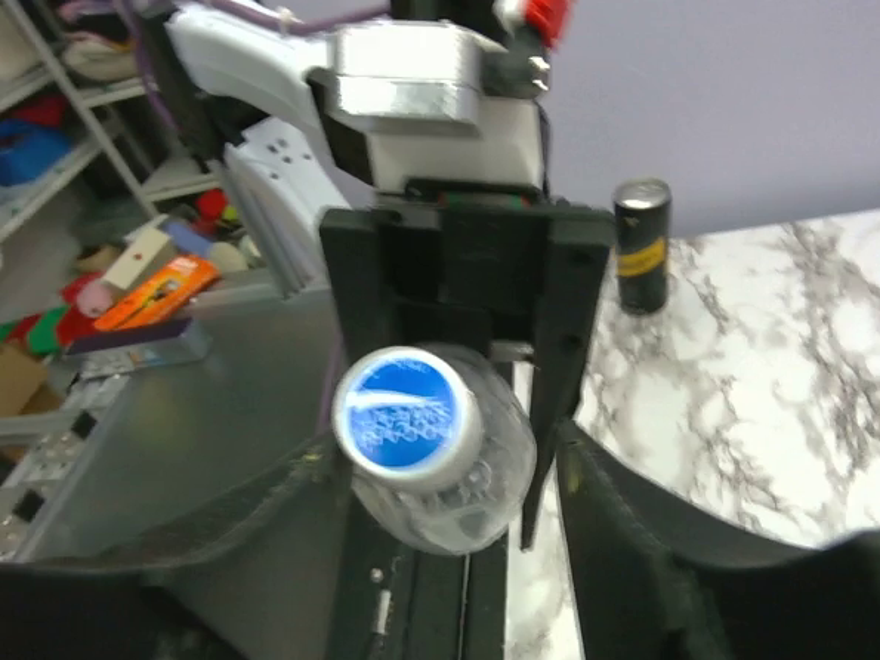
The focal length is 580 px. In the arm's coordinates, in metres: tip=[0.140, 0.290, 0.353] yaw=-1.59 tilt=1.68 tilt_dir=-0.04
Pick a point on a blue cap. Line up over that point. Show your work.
Blue cap: pixel (405, 419)
Spot straight below the gripper: (453, 435)
Error right in the picture ≈ -0.005 m
Error up in the picture ≈ -0.013 m, ignoring height (the point only appears above the landing spot because of the viewpoint)
Picture right, in the arm's axes = (cos(yaw), sin(yaw)) = (cos(-1.59), sin(-1.59)) = (-0.019, -1.000)
Picture up, in the arm's axes = (-sin(yaw), cos(yaw)) = (1.000, -0.019)
Move = error right × picture right + error up × picture up = -0.005 × (-0.019, -1.000) + (-0.013) × (1.000, -0.019) = (-0.013, 0.005) m
Target = tip + move = (0.140, 0.290) + (-0.013, 0.005) = (0.127, 0.295) m
Length of the move = √((-0.013)² + 0.005²) = 0.014 m
Lined up before moving (within 0.02 m)? 0.014 < 0.02, so yes
